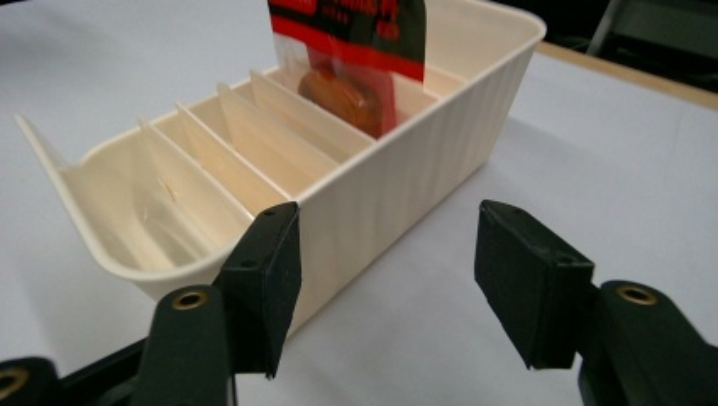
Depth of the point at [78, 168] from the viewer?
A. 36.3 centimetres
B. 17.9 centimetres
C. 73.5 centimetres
B

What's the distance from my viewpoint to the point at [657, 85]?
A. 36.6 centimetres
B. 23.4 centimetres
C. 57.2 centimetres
A

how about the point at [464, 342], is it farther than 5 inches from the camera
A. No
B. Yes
B

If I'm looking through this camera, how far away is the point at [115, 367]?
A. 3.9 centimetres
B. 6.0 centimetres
B

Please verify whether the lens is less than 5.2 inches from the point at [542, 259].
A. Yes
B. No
A

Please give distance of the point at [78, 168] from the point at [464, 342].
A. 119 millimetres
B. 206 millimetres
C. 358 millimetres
B

